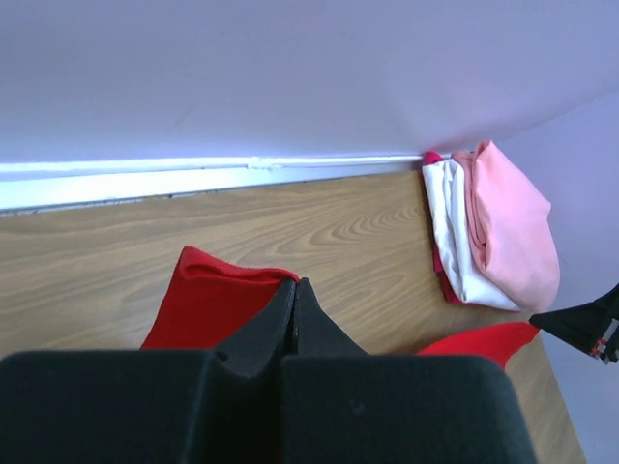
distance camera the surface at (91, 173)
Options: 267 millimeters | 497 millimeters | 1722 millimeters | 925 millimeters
267 millimeters
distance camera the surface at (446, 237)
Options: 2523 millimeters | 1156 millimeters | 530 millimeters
530 millimeters
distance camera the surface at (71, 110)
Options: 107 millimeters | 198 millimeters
198 millimeters
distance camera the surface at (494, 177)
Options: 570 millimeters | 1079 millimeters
570 millimeters
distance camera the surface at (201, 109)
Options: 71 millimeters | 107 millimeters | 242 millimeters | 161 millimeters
242 millimeters
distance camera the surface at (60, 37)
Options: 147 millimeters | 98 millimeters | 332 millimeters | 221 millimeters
147 millimeters
